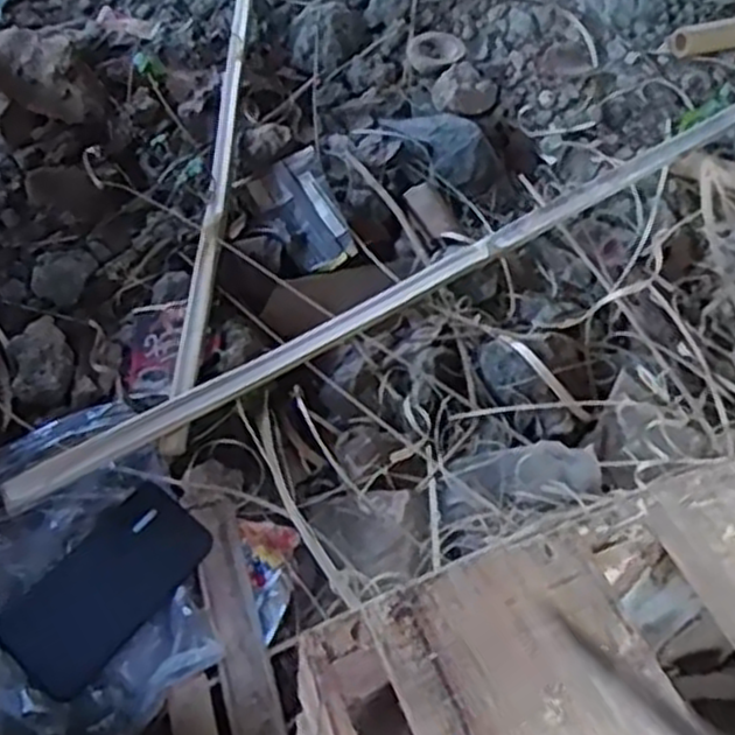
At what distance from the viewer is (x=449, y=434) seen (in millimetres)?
760

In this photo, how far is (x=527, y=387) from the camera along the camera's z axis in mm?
776

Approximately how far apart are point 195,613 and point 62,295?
346 mm

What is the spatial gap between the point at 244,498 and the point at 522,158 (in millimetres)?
498

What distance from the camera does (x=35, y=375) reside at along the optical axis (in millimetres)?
741

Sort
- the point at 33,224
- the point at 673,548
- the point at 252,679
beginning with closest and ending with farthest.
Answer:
the point at 673,548 < the point at 252,679 < the point at 33,224

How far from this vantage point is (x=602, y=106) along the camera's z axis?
3.240 ft

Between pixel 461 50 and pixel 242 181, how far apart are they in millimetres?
321

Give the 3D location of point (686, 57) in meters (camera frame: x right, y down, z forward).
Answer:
(0.375, -0.367, 1.007)

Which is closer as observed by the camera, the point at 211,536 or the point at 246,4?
the point at 211,536

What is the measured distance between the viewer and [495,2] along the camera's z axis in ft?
3.44

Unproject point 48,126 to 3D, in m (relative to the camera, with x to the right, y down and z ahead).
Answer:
(-0.358, -0.269, 0.901)

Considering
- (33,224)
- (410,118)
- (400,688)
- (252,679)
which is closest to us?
(400,688)

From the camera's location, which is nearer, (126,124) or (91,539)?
(91,539)

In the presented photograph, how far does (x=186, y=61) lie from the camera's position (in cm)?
96.6

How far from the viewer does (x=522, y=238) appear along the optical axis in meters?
0.84

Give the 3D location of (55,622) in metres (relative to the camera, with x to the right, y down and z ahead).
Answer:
(-0.227, 0.183, 0.626)

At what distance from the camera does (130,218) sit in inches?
33.59

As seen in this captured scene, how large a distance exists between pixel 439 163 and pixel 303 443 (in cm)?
34.7

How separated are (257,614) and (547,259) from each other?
451 millimetres

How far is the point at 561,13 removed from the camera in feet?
3.43

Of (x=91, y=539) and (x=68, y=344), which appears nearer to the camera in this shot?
(x=91, y=539)

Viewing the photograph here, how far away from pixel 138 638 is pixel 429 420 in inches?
11.68
